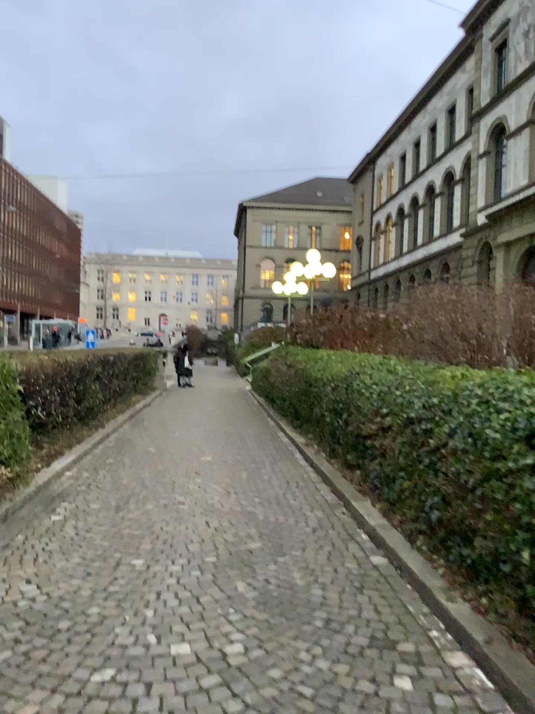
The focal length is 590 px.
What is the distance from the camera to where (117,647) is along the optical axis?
2.81 m

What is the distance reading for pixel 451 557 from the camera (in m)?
3.57

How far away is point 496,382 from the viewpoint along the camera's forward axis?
13.8 ft

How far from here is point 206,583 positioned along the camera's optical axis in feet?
11.7

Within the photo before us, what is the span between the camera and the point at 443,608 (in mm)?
3174

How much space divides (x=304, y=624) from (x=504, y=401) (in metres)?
1.85

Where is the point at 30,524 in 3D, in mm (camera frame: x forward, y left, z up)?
(4730, 1890, -1403)

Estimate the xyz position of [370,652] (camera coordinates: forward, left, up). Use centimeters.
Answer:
(280, -50, -144)

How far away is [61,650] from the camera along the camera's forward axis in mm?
2789

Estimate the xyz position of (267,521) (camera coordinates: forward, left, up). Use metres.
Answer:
(4.80, -0.01, -1.40)

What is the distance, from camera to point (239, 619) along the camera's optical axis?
310 cm

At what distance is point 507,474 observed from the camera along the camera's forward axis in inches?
129

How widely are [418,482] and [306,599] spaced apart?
1.42m

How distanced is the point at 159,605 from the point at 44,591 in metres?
0.73

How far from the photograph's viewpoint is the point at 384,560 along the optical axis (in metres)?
4.00
